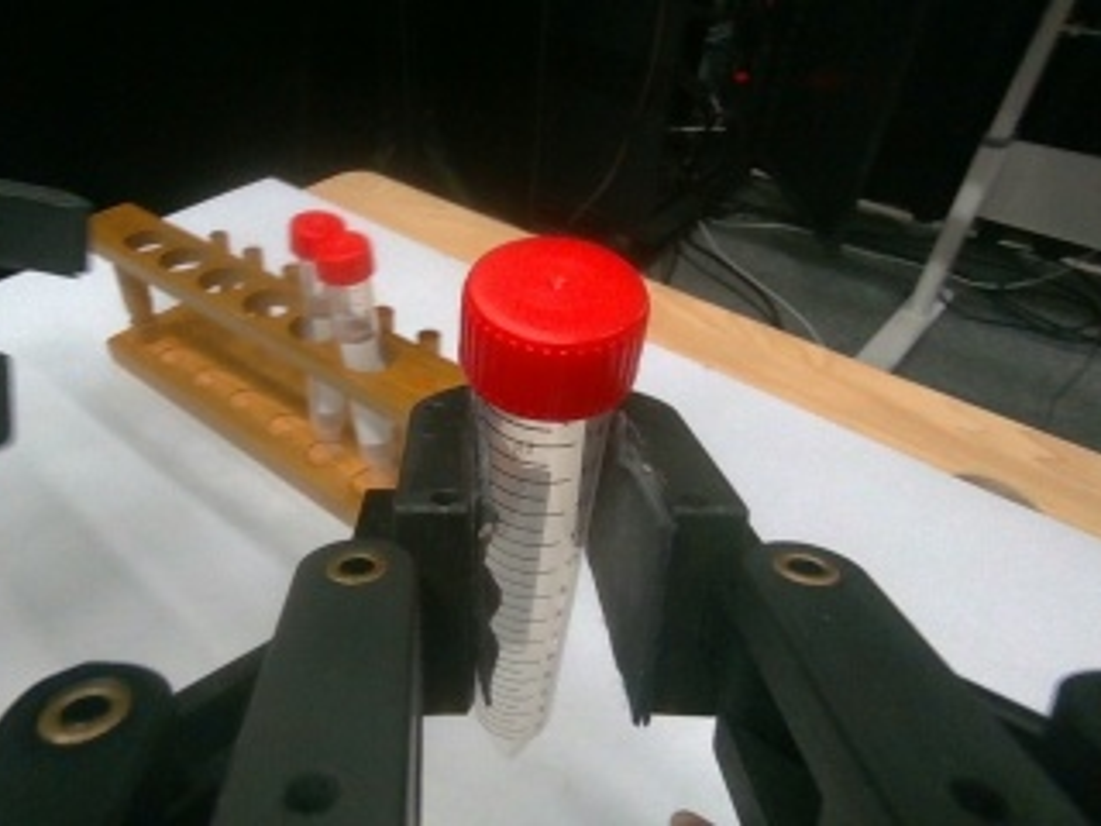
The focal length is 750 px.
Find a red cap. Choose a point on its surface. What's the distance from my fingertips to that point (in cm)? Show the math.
Where the fingertips would meet: pixel (523, 455), depth ~ 11.2 cm
Red cap: pixel (552, 318), depth ~ 6.8 cm
Ahead = object depth - fingertip depth = 6.8 - 11.2 = -4.4 cm
Right of the fingertips ~ -0.1 cm
Down from the fingertips ~ -1.5 cm
Straight-line distance = sqrt(ahead**2 + right**2 + down**2) = sqrt((-4.4)**2 + (-0.1)**2 + (-1.5)**2) = 4.6 cm
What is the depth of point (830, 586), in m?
0.066
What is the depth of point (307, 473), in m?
0.339
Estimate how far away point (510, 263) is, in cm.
7.3
